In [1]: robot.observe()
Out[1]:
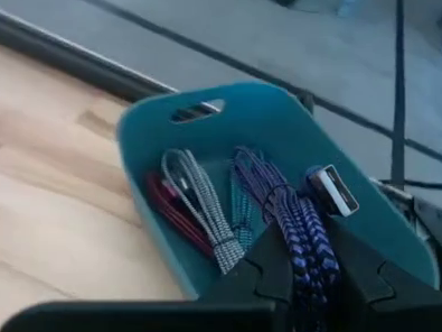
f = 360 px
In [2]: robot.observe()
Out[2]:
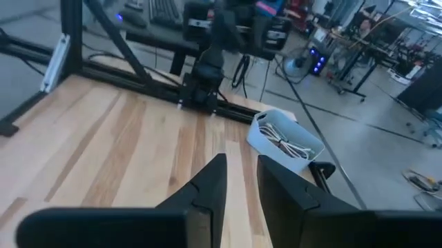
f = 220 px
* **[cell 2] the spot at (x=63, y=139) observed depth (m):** 0.450
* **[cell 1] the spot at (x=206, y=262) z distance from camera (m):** 0.257
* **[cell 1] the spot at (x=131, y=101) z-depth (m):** 0.367
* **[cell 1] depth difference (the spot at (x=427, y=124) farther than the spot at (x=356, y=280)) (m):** 2.025
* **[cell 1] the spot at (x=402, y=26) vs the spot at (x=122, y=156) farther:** spot at (x=402, y=26)
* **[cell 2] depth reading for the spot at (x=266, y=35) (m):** 0.388
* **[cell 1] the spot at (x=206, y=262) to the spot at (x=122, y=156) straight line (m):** 0.091
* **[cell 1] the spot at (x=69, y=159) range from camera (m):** 0.311
